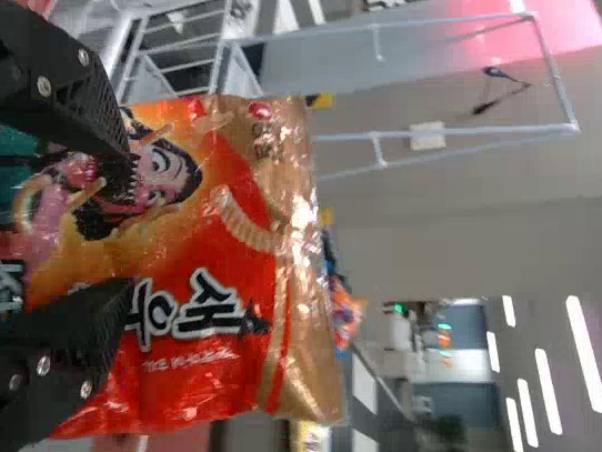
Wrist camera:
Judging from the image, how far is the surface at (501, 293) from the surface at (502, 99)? Approximately 33.4 in
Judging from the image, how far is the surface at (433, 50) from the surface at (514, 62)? Approximately 13.0 in
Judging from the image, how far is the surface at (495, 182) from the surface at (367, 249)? Approximately 20.3 in
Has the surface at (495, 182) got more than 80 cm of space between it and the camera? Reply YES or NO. YES
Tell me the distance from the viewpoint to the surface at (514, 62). Approximately 65.3 in
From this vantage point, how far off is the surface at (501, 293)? Approximately 76.5 in
